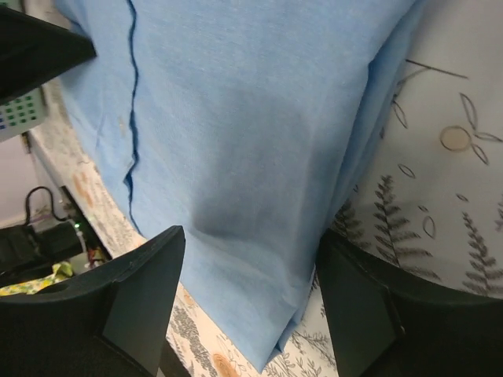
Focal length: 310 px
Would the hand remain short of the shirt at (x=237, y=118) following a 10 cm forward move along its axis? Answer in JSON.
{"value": false}
